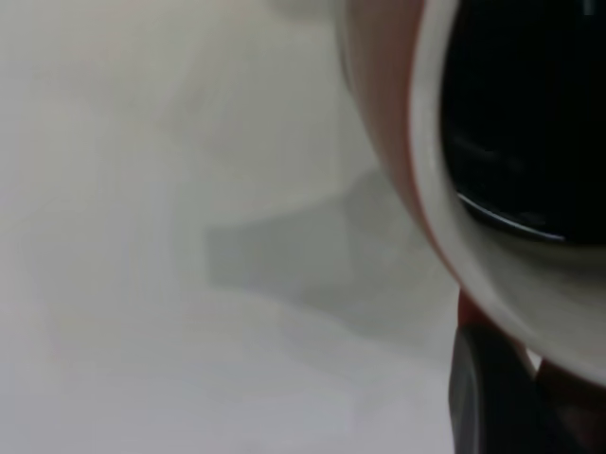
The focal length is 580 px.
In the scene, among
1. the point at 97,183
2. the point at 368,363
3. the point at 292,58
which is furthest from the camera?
the point at 368,363

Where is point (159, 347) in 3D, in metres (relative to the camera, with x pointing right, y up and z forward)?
(-0.054, -0.041, 0.212)

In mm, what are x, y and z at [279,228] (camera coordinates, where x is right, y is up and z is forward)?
(-10, 2, 186)

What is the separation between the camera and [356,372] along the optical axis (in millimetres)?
210

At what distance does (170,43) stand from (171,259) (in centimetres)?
7.0

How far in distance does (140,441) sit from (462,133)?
0.172m

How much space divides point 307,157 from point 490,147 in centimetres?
5.3

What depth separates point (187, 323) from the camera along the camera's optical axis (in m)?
0.206

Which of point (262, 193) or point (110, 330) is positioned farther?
point (110, 330)

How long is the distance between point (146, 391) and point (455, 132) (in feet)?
0.485

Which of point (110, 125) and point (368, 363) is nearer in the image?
point (110, 125)

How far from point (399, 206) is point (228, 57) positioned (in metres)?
0.067

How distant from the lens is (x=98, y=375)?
0.220 m

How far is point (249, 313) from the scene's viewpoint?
0.663 feet

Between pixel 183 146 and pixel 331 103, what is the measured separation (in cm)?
4.7

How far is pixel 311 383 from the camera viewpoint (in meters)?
0.214

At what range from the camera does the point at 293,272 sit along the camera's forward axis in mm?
193

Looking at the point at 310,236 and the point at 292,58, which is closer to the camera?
the point at 292,58

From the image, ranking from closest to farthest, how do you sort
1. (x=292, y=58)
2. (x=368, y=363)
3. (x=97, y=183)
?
(x=292, y=58), (x=97, y=183), (x=368, y=363)

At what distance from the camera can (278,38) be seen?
6.32 inches

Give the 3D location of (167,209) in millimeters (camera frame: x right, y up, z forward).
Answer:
(-46, 8, 187)

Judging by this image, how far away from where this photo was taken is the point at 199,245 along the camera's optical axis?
7.54 inches

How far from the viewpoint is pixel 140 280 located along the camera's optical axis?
0.654 ft
